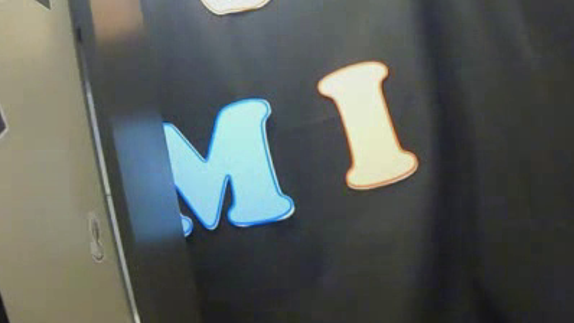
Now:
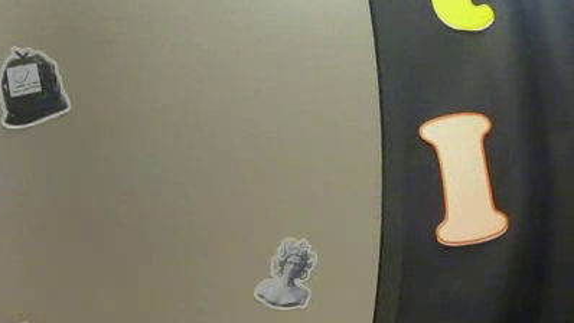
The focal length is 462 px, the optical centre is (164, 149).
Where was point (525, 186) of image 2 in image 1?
[433, 124]
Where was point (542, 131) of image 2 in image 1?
[448, 69]
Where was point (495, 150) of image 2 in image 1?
[396, 94]
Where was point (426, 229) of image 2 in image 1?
[336, 178]
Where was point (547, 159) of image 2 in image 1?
[456, 95]
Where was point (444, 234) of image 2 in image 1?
[354, 179]
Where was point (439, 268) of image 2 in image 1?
[354, 213]
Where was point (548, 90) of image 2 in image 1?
[449, 26]
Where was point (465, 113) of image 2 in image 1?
[361, 63]
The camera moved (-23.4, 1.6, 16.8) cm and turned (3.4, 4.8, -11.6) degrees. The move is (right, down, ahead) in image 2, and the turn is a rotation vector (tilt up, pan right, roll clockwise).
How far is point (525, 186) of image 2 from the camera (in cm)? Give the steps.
Match in image 1: (433, 124)
Lens distortion: too large to triangulate
Depth by eye ~ 70.3 cm
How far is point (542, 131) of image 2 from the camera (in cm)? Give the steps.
Match in image 1: (448, 69)
Lens distortion: too large to triangulate
Depth by eye ~ 72.3 cm
